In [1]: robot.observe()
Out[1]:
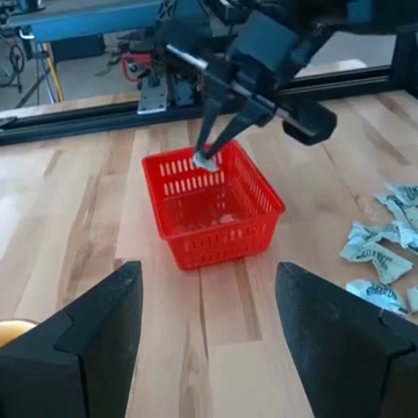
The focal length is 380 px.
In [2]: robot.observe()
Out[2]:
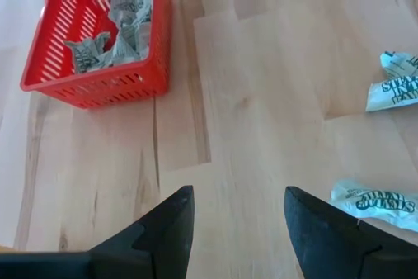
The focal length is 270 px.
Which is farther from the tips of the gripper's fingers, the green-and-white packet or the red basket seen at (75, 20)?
the red basket
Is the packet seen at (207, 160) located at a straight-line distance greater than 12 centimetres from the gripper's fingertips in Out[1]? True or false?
true
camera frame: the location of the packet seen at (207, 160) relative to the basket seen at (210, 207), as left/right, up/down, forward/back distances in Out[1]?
1 centimetre to the left, 5 centimetres up, 4 centimetres back
